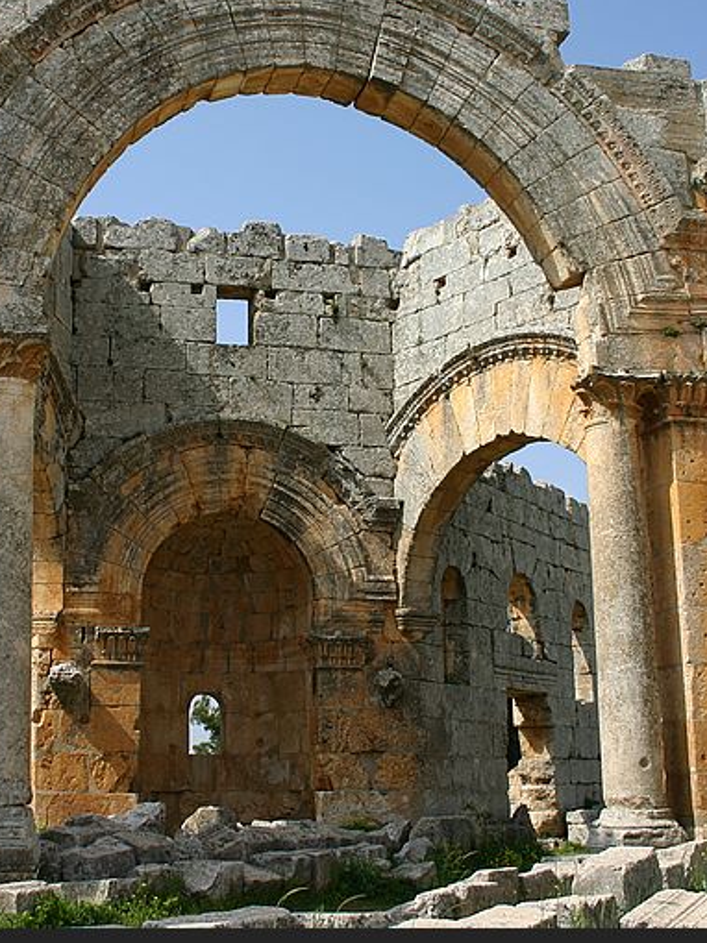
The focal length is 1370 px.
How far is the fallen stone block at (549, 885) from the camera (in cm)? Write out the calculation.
Endpoints: (519, 879), (572, 879)
True span ≈ 30.6 cm
Span in the image = 572 − 519 = 53 px
Distance = focal length × true span ÷ span in the image = 1370 × 30.6 ÷ 53 = 791.0 cm
